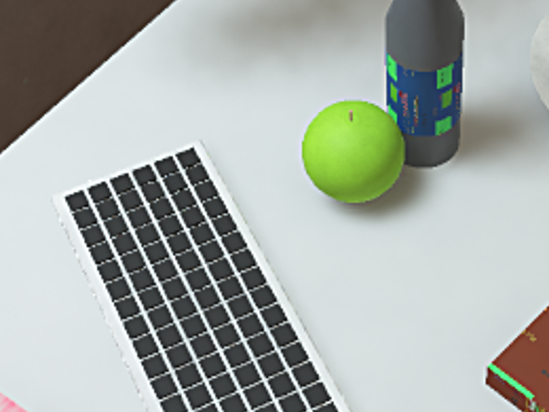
From where this photo was taken, how far away is the keyboard at (203, 324)? -> 98.6 centimeters
Depth reading at point (343, 163)? -> 101.1 centimeters
How far does the camera sit from point (421, 136)? -> 104.8 centimeters
What's the depth to point (47, 201)? -> 109.2 centimeters
Between point (201, 119) and point (121, 34), how much farther out is the latter? -> 36.2 centimeters
Find the depth of point (193, 368). -> 96.4 centimeters
